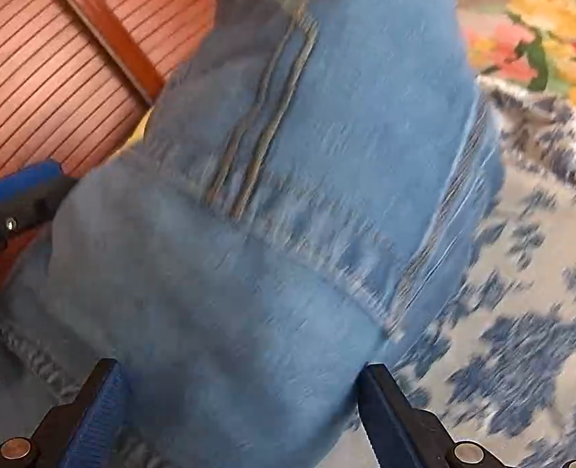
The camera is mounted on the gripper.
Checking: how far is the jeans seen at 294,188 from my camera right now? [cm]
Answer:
11.2 cm
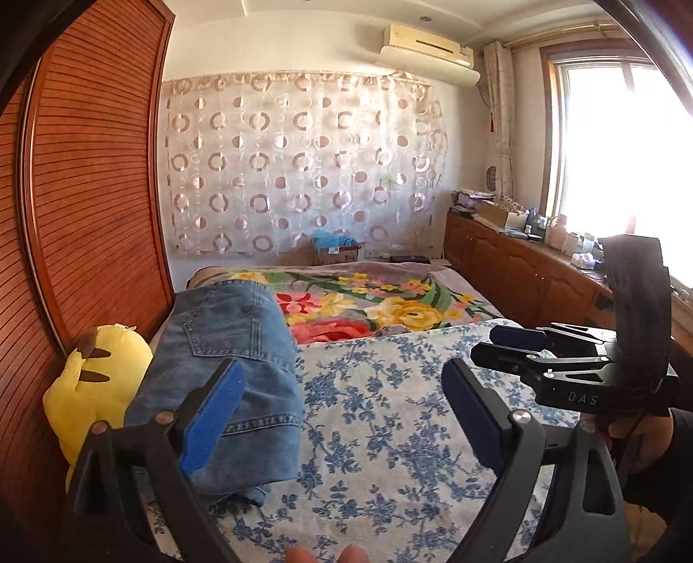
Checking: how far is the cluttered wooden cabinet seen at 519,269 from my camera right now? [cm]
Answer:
143.8 cm
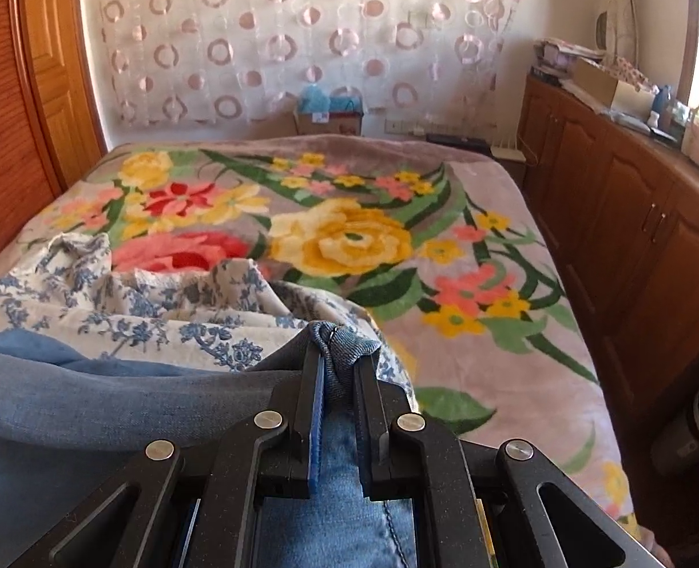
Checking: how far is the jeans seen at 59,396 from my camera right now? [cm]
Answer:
12.9 cm
